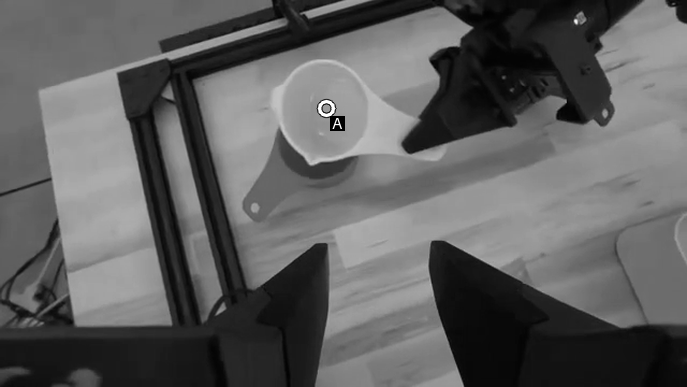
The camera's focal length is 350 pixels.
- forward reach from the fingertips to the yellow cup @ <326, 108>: 20.0cm
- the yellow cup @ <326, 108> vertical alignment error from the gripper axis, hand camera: 2.6cm up
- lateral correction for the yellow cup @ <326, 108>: left
